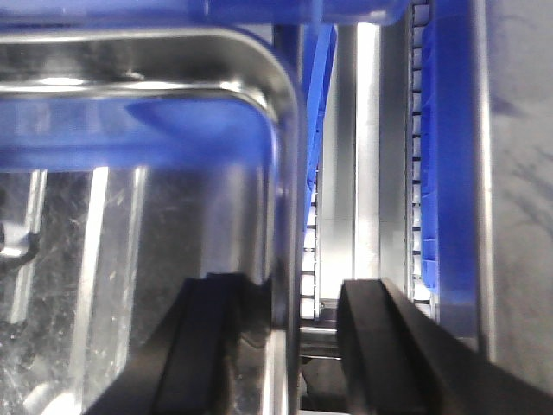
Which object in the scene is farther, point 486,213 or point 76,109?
point 76,109

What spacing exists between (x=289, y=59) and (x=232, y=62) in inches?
0.67

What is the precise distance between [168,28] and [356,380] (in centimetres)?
10.2

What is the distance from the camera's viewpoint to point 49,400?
14.6cm

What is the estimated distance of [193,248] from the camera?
139 mm

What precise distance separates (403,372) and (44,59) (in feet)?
0.442

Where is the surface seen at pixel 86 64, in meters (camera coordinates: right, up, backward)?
(-0.060, 0.041, -0.137)

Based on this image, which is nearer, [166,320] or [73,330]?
[166,320]

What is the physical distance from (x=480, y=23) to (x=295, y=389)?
11.1cm

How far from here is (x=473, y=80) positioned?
0.111 metres

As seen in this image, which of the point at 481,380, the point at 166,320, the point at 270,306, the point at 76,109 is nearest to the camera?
the point at 481,380

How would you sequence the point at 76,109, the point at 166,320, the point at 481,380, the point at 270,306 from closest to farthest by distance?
the point at 481,380
the point at 166,320
the point at 270,306
the point at 76,109

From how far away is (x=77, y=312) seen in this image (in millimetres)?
147

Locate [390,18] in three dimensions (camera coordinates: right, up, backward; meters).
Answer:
(0.032, 0.049, -0.119)

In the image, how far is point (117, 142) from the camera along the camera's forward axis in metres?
0.148

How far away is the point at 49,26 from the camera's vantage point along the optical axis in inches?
4.92

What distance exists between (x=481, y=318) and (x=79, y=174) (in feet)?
0.440

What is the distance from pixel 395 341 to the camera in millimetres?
88

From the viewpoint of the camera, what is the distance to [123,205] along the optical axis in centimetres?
14.6

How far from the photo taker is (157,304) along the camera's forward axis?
140 millimetres

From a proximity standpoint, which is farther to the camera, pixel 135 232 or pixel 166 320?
pixel 135 232

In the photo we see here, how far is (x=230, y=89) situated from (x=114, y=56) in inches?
1.46

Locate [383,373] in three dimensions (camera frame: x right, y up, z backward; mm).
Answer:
(20, -33, -78)
